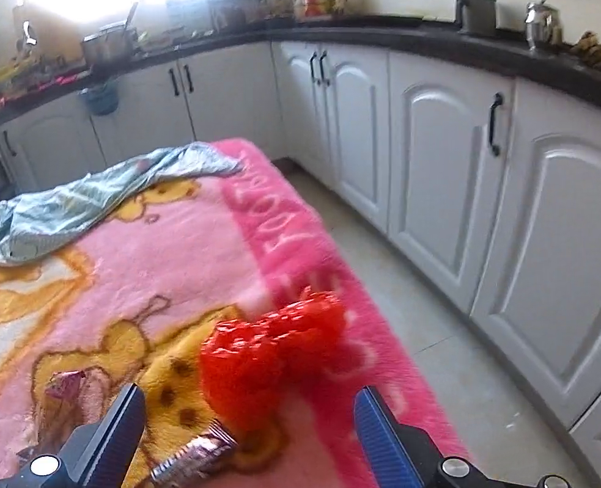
depth reading for the floor near x=455, y=336: 0.962m
nearer of the light blue cloth near x=27, y=229 and the red bag near x=269, y=351: the red bag
measured depth of point x=162, y=457: 0.199m
farther object (point x=177, y=249 | point x=339, y=220): point x=339, y=220
depth at point x=340, y=138: 1.308m
point x=195, y=64 camera range: 1.446m
